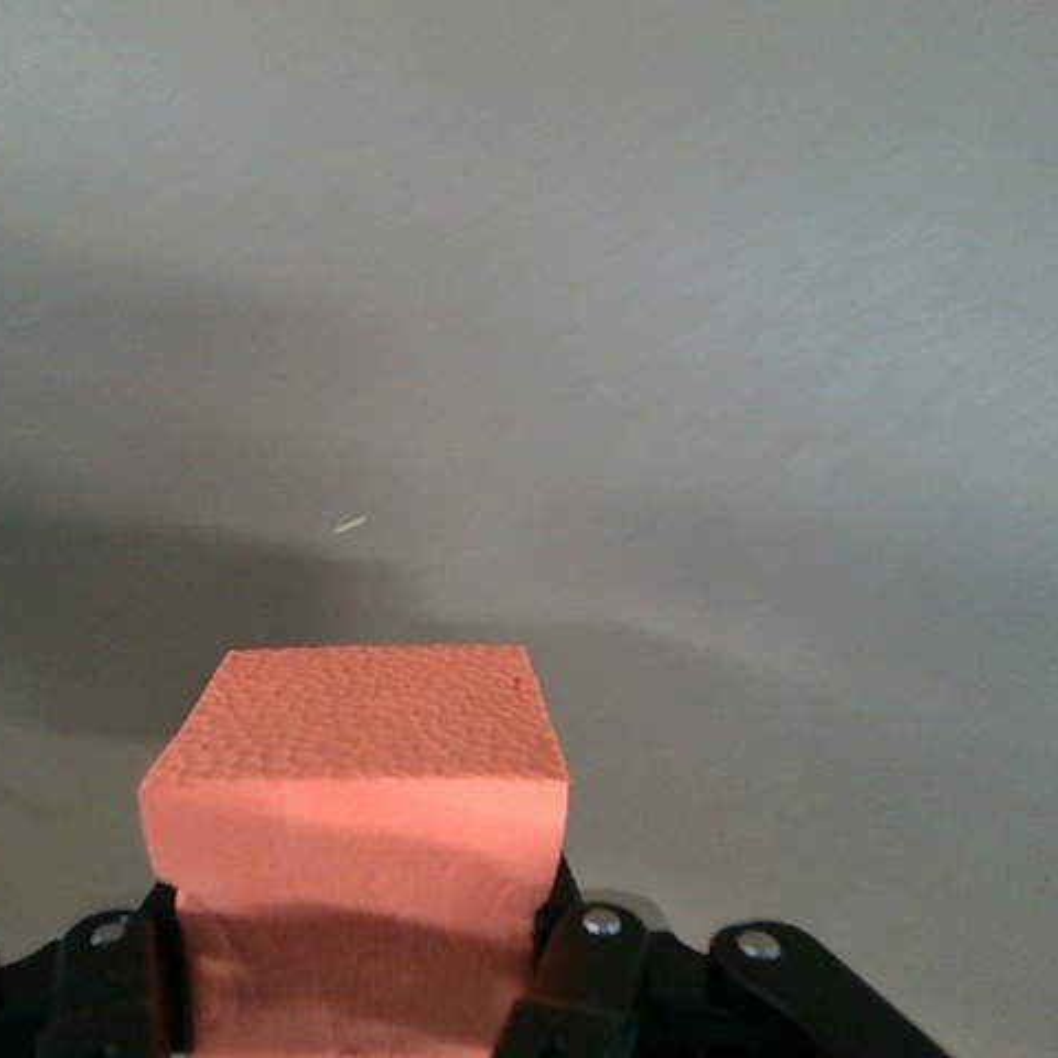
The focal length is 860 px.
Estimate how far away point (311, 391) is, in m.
0.231
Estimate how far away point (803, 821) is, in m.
0.255
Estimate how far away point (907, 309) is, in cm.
22.3
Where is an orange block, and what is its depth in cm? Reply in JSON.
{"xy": [351, 805], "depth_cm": 11.4}
